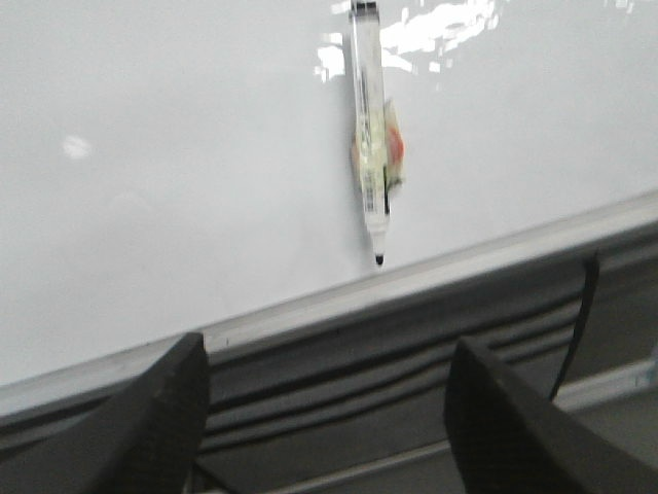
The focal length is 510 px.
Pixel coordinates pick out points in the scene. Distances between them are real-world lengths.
What's the spatial distance between the spot at x=111, y=388 and the spot at x=625, y=124? No need to be exact.
=> 36 centimeters.
Measure how far the spot at x=295, y=79 and the spot at x=534, y=238 are from each other. No need to be exact.
=> 18 centimeters.
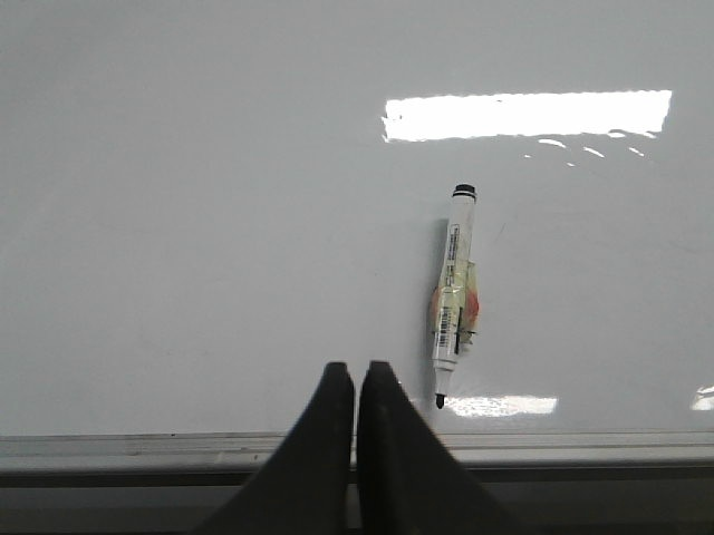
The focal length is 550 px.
What's the spatial distance between the spot at x=560, y=219 and the spot at x=570, y=417? No need to be exact.
=> 13 centimeters.
Measure how far the spot at x=302, y=302 and the spot at x=543, y=441 are from each other. No need to be exact.
=> 17 centimeters.
